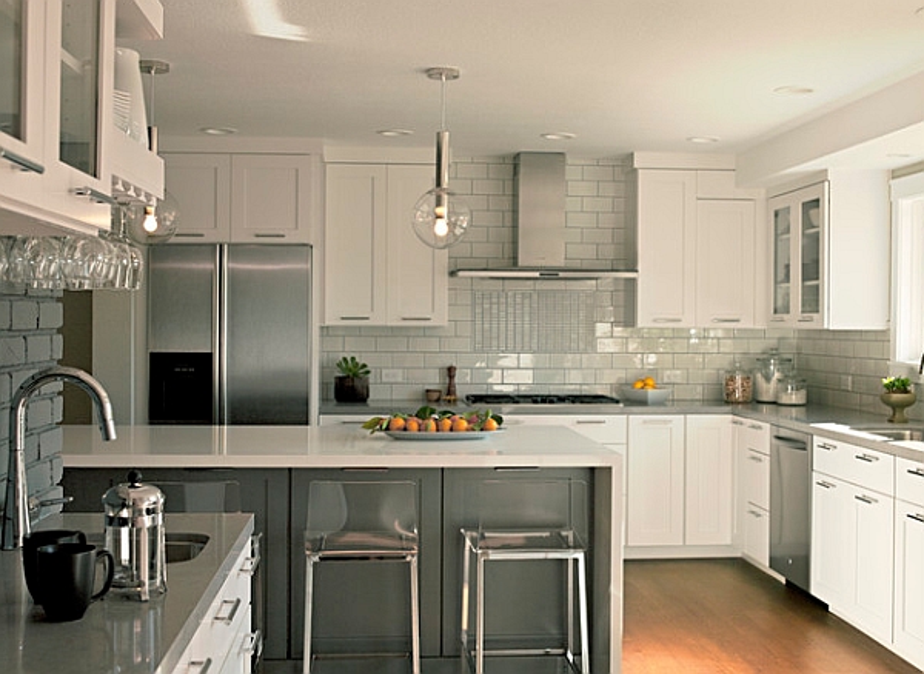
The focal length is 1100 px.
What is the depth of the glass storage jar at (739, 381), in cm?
738.3
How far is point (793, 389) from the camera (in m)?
7.07
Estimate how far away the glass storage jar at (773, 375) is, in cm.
729.7
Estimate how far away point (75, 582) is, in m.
1.99
